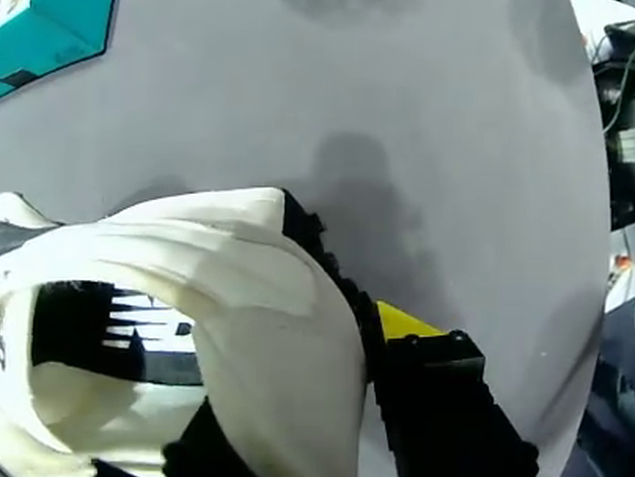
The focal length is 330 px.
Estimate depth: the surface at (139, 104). About 30.6 centimetres
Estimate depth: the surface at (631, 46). About 42.1 centimetres
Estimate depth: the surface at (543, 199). About 32.3 centimetres
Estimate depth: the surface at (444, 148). About 31.5 centimetres
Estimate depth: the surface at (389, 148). About 31.5 centimetres
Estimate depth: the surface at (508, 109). About 30.6 centimetres
